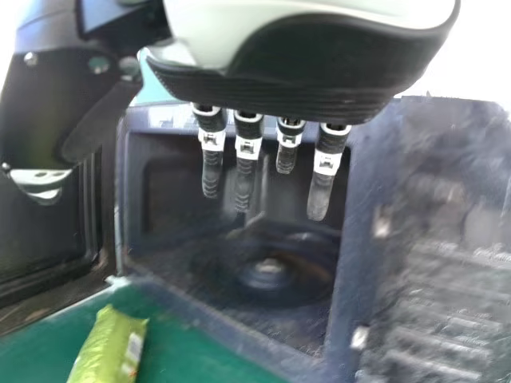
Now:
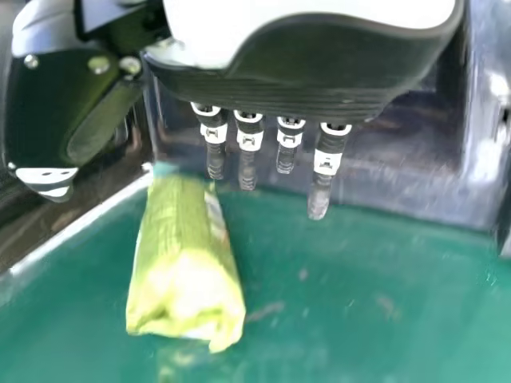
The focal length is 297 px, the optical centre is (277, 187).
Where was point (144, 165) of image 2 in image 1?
[107, 278]
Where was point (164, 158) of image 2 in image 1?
[126, 274]
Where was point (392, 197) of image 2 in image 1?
[273, 363]
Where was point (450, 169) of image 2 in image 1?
[317, 355]
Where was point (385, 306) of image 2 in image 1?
out of view
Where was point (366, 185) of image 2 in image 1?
[256, 349]
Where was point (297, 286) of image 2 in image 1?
out of view
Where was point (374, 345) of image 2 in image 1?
out of view
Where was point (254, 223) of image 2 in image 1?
[169, 358]
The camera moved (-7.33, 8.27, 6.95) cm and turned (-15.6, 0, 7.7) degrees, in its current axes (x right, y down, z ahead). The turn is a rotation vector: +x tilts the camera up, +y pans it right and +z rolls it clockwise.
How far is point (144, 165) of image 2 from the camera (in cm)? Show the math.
In image 1: (107, 278)
Lens distortion: too large to triangulate
Estimated depth ~ 32.3 cm
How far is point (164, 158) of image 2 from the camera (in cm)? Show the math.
In image 1: (126, 274)
Lens distortion: too large to triangulate
Estimated depth ~ 33.9 cm
